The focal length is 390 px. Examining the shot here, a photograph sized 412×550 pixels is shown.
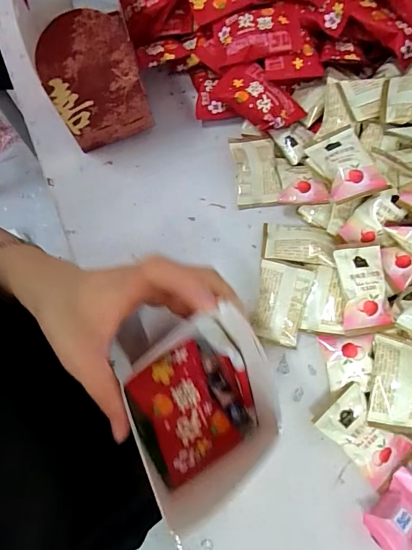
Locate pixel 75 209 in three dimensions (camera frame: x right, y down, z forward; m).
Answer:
(-0.120, -0.061, 0.358)

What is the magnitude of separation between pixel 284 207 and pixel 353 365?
0.151 m

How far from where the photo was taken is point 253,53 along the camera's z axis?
36.5cm

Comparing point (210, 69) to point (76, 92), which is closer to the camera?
point (76, 92)

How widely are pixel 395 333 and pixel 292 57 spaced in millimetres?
263

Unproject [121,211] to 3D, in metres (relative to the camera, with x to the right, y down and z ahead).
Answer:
(-0.079, -0.059, 0.360)

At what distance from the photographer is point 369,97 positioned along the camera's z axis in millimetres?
327

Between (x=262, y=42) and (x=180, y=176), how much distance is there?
0.144 metres

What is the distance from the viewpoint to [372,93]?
1.072 ft

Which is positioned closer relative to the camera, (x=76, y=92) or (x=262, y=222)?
(x=76, y=92)

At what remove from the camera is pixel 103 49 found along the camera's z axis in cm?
29.2

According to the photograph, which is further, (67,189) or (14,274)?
(67,189)

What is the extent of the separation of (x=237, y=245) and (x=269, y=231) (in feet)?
0.104

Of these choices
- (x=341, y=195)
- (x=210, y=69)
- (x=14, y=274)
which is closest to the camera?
(x=14, y=274)

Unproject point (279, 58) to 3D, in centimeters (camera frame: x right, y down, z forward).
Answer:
(6.9, -20.3, 36.2)

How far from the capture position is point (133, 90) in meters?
0.335

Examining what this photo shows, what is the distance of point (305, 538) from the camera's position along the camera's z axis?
0.272 meters

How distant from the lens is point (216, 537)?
0.887ft

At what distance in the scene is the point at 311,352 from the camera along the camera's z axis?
0.313 meters

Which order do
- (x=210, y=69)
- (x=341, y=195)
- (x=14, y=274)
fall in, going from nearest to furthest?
(x=14, y=274), (x=341, y=195), (x=210, y=69)

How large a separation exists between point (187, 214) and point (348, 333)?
0.561ft

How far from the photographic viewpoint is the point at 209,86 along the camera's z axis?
15.35 inches

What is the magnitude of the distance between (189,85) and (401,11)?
0.651ft
